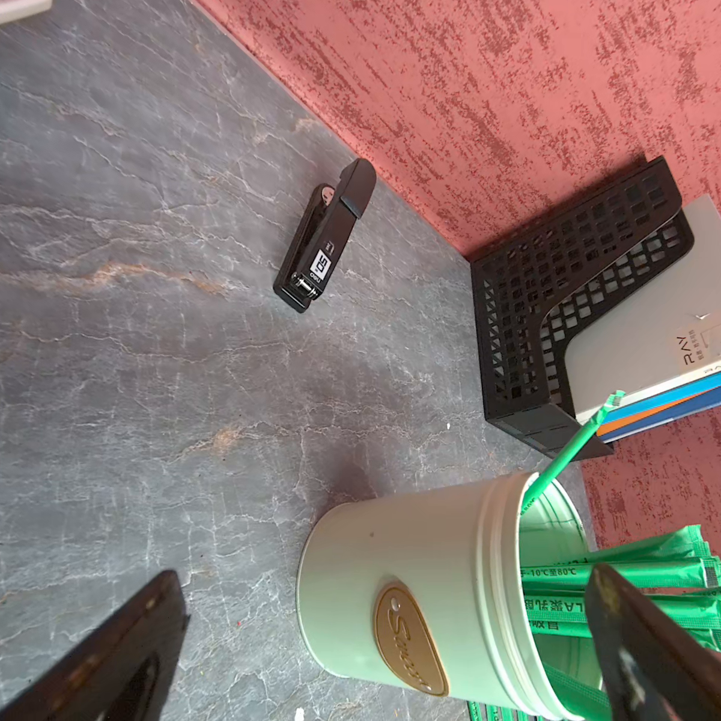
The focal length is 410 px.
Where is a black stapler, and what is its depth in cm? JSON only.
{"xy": [334, 208], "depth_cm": 34.4}
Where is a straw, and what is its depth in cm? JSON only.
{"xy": [547, 479], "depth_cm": 22.3}
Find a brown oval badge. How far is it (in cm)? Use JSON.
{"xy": [407, 647], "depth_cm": 20.7}
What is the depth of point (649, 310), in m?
0.521
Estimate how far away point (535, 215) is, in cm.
61.1
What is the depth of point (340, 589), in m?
0.241
